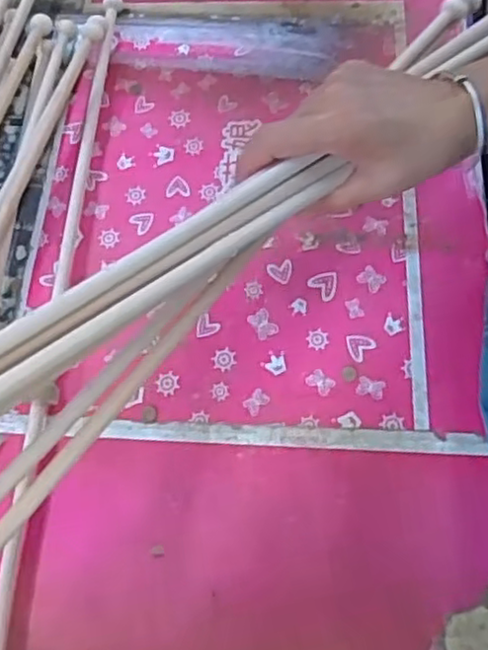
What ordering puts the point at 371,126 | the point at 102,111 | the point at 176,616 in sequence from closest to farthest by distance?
1. the point at 371,126
2. the point at 176,616
3. the point at 102,111

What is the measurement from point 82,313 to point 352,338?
223 mm

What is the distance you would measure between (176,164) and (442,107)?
0.792ft

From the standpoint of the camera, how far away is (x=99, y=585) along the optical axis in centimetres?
45.7

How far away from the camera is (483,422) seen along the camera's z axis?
46.9 cm

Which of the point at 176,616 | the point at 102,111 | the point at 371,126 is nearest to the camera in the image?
the point at 371,126

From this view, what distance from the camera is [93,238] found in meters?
0.540

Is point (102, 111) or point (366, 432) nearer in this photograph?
point (366, 432)

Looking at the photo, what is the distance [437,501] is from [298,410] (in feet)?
0.344

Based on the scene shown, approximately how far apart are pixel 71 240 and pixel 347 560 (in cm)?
30.5

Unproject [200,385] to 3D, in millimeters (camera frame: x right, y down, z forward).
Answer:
(-31, 40, 499)

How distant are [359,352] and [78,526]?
21.9cm

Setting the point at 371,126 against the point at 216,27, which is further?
the point at 216,27

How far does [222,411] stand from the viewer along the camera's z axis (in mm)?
491

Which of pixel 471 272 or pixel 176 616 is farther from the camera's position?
pixel 471 272

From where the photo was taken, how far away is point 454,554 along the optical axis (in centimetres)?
44.9

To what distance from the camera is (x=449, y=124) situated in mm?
385

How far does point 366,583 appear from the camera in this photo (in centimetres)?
45.0

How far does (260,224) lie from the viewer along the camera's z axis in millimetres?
385

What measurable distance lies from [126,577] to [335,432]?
16.0cm

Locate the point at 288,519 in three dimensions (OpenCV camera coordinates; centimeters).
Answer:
(2.9, 12.2, 46.5)

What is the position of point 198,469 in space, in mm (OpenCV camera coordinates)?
(-30, 93, 479)

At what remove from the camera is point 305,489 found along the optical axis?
0.471 meters
